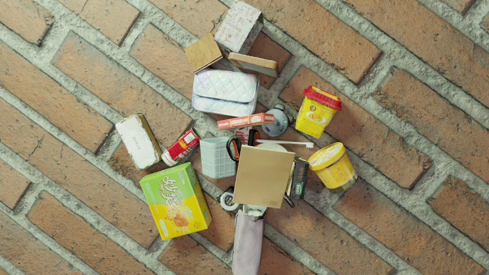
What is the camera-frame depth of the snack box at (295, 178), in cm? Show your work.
Edge pixels: (301, 158), (293, 199)
True size across the view ~ 12.4 cm
Size in pixels = sqrt((301 - 293)**2 + (199 - 158)**2) = 42 px
Focal length ~ 350 px
Depth = focal length * true size / size in pixels = 350 * 12.4 / 42 = 103.3 cm
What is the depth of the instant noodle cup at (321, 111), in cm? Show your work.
Edge pixels: (325, 91), (307, 134)
True size across the view ~ 13.6 cm
Size in pixels = sqrt((325 - 307)**2 + (134 - 91)**2) = 47 px
Depth = focal length * true size / size in pixels = 350 * 13.6 / 47 = 101.3 cm
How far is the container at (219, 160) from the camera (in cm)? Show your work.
Edge pixels: (217, 137), (217, 178)
True size across the view ~ 12.6 cm
Size in pixels = 178 - 137 = 41 px
Depth = focal length * true size / size in pixels = 350 * 12.6 / 41 = 107.6 cm
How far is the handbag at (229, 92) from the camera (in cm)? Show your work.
Edge pixels: (193, 87), (257, 96)
True size across the view ~ 19.4 cm
Size in pixels = sqrt((257 - 193)**2 + (96 - 87)**2) = 65 px
Depth = focal length * true size / size in pixels = 350 * 19.4 / 65 = 104.5 cm
